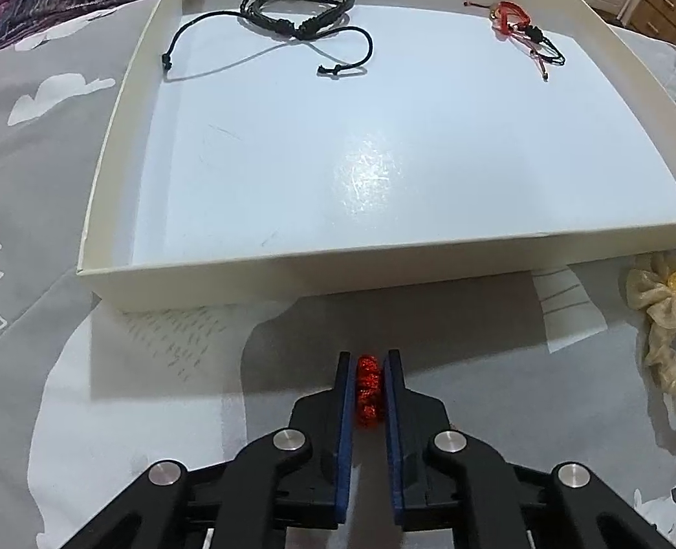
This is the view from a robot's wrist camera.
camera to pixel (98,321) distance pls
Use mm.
About 128 mm

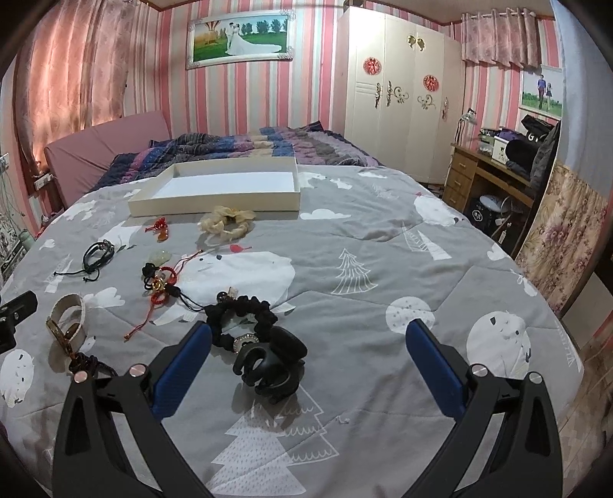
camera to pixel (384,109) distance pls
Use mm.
About 2151 mm

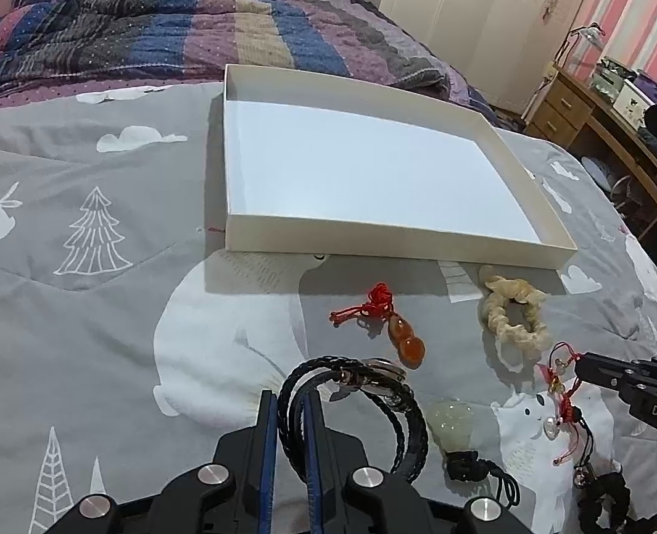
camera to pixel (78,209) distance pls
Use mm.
About 229 mm

